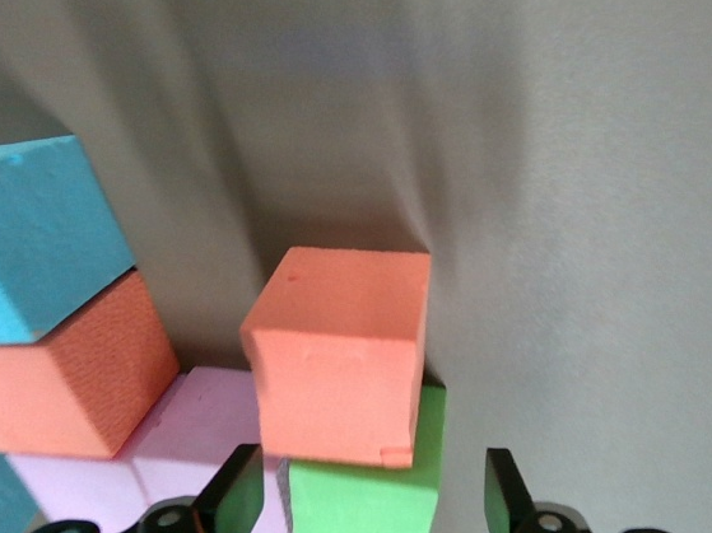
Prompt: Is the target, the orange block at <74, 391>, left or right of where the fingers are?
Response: Should be left.

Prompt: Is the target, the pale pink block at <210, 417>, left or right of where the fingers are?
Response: Should be left.

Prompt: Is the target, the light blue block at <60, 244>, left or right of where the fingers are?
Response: Should be left.

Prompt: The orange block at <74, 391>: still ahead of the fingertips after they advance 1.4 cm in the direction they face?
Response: Yes

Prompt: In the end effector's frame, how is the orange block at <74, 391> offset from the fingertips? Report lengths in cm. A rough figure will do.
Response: Go 12 cm to the left, 2 cm up and 3 cm forward.

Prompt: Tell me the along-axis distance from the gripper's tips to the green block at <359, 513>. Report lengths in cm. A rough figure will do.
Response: Close to 4 cm.

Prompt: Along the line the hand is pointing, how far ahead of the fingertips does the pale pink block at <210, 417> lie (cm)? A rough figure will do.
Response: Roughly 6 cm ahead of the tips.

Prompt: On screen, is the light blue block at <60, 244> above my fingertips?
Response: Yes.

